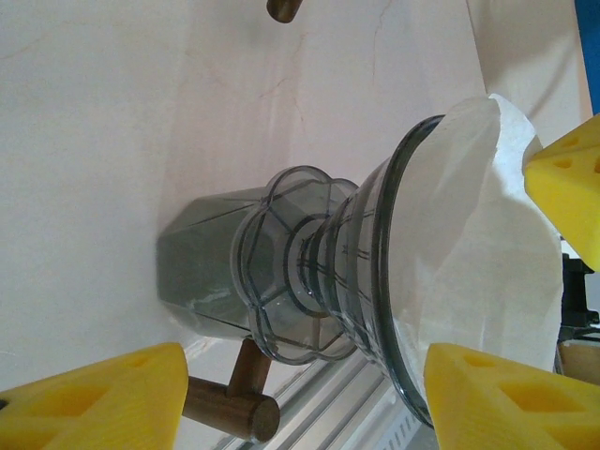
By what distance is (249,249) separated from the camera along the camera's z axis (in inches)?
6.15

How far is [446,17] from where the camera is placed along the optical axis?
534 mm

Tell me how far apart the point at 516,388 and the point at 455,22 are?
61.9 cm

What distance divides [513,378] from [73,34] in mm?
254

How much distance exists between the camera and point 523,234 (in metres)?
0.13

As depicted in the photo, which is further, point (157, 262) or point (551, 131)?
point (551, 131)

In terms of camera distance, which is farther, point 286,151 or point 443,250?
point 286,151

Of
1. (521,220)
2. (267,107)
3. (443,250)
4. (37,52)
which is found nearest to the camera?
(443,250)

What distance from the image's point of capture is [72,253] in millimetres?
195

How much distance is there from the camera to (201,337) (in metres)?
0.24

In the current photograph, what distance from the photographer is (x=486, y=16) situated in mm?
618

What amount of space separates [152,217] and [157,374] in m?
0.16

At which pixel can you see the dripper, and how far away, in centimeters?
[361,254], 10.5 centimeters

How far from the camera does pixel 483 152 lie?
0.11 m

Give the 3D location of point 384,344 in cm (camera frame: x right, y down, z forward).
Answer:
(2.2, 3.2, 9.7)

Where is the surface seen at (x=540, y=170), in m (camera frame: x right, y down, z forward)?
(0.084, -0.019, 0.128)

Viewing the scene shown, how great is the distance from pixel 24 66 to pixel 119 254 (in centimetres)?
10.8

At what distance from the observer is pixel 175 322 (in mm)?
230
